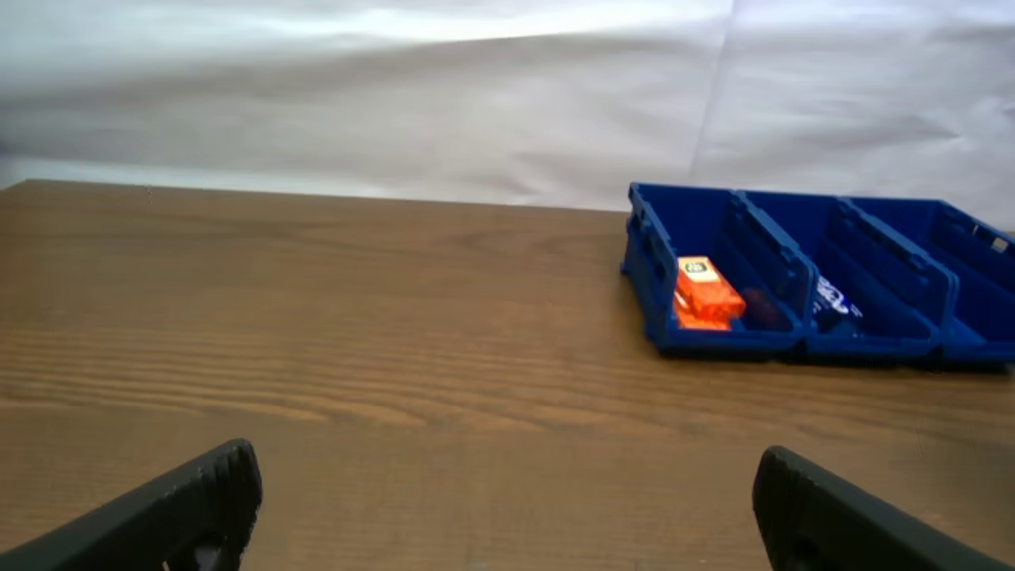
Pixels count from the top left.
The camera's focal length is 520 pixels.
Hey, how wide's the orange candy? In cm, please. 4.5cm
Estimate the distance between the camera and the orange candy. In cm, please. 38.5cm
